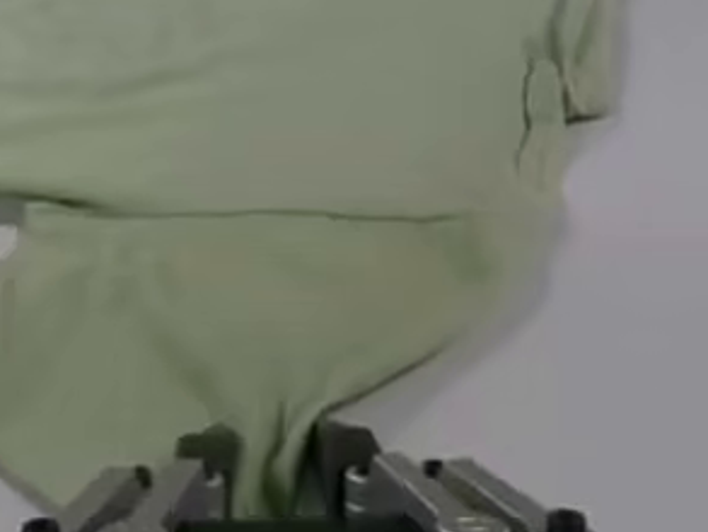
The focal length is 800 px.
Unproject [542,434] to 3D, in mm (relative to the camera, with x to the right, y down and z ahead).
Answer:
(55, 50, 244)

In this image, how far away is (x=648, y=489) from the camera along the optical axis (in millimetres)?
231

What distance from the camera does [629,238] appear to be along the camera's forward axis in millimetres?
302

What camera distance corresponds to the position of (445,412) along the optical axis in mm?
251

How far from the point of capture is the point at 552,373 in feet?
0.86

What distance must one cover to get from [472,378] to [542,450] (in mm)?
32

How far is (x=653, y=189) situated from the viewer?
1.051 ft

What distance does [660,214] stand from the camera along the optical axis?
31.1cm

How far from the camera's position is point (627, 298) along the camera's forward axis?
281 millimetres

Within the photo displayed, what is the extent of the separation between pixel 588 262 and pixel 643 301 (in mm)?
24

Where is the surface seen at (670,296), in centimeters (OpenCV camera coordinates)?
(10.4, 1.0, 28.1)

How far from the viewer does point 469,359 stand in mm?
266

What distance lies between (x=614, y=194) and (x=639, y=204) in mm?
10

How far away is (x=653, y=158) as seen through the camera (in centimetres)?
33.5

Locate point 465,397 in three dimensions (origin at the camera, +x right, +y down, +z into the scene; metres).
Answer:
(0.034, 0.041, 0.254)
